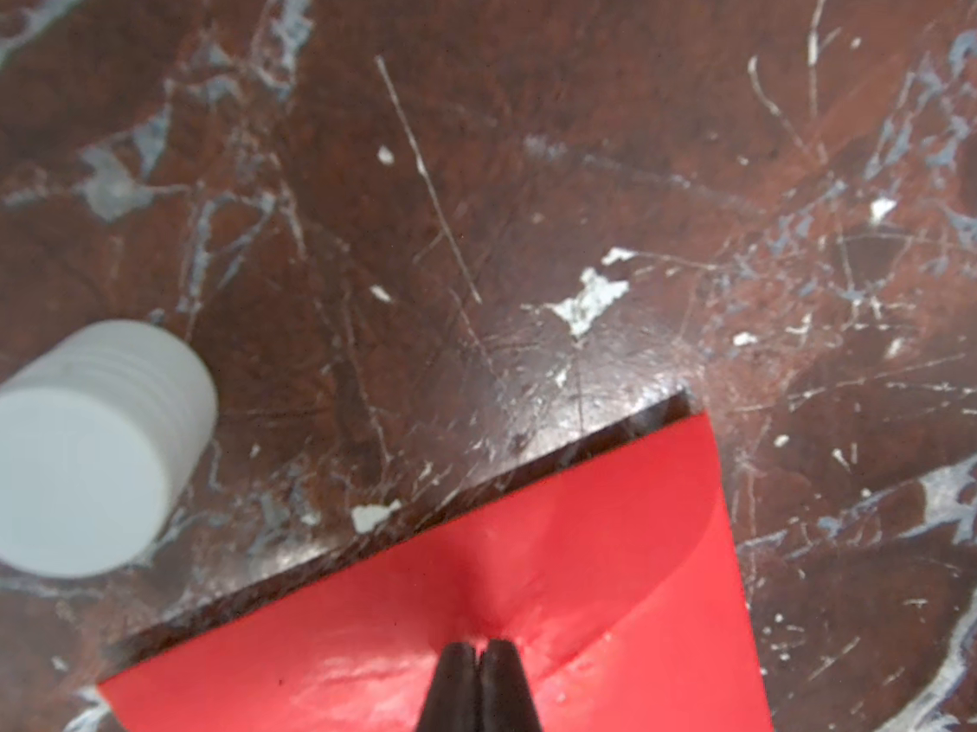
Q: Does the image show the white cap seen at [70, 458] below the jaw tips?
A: No.
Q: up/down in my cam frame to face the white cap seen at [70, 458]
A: Needs to go up.
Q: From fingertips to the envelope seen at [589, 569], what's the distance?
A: approx 0.026 meters
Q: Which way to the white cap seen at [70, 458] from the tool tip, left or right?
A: Hmm, left.
